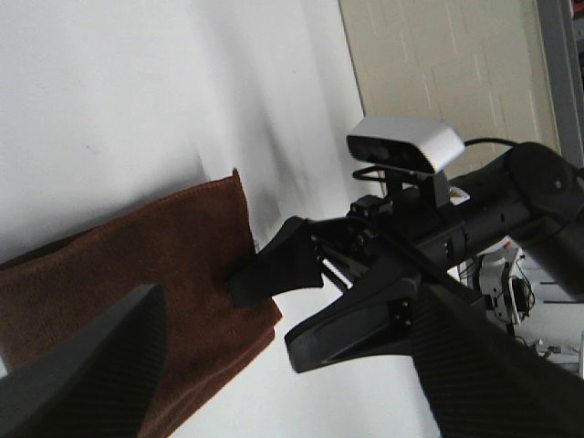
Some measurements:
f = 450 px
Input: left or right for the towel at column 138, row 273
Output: left
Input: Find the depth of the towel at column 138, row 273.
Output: around 26.4 cm
